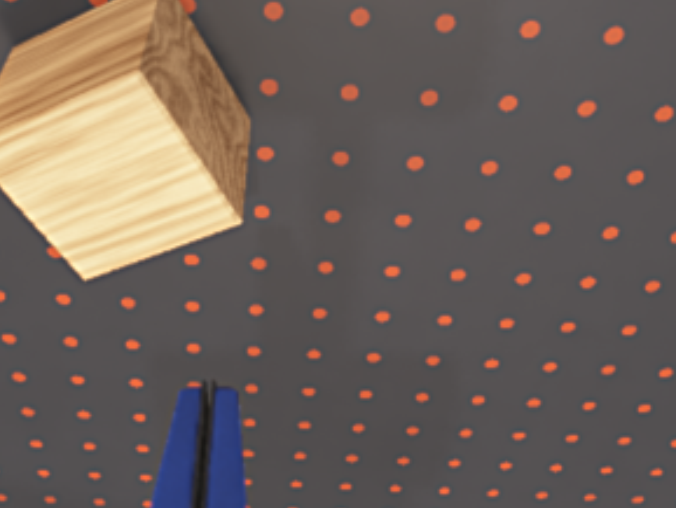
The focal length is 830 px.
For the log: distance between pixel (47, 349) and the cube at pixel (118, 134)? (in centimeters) 14.1 centimeters
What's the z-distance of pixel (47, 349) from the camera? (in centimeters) 29.1 centimeters
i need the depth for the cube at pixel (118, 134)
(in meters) 0.177 meters
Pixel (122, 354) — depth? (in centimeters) 29.4 centimeters
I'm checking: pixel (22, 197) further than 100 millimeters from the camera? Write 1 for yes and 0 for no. 1
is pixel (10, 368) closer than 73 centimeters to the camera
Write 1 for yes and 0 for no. 1
